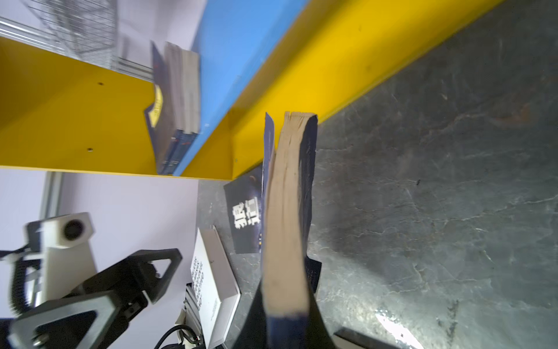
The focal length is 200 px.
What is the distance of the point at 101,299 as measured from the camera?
16.4 centimetres

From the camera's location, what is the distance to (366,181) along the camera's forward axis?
0.23 metres

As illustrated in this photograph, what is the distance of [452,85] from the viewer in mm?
171

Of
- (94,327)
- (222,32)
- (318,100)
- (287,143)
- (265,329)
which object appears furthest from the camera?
(318,100)

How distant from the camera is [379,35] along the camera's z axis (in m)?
0.21

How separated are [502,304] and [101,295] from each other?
0.31 meters

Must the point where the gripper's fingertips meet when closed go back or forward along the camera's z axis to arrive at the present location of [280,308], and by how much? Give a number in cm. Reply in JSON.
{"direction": "back", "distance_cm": 3.1}

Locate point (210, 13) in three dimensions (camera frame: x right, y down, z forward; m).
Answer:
(-0.101, -0.206, 0.277)

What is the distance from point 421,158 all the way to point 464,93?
5.9cm

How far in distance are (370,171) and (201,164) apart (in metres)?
0.36

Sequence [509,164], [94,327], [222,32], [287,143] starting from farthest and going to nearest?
[222,32], [94,327], [509,164], [287,143]

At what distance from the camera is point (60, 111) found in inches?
12.81

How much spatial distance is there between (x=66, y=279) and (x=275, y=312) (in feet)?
0.89

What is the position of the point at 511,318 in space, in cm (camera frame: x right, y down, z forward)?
(16.0, 9.7, 13.5)

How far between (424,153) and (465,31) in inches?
3.99

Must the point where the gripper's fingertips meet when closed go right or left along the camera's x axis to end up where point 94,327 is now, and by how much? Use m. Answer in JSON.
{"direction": "left", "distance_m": 0.155}

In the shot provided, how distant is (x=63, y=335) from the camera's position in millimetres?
168

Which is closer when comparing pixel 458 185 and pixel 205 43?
pixel 458 185

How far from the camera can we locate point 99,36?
14.07 inches

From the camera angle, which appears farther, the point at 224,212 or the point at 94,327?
the point at 224,212

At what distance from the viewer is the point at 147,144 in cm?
39.2

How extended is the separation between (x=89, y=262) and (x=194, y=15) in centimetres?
53.3

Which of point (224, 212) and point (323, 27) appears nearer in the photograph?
point (323, 27)

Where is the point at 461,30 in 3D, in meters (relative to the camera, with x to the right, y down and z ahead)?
(0.156, -0.112, 0.169)

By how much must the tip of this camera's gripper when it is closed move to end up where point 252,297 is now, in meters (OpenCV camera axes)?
(-0.057, 0.191, 0.297)

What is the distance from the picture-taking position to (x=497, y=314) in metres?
0.14

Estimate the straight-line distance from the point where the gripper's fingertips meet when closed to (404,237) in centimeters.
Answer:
15.5
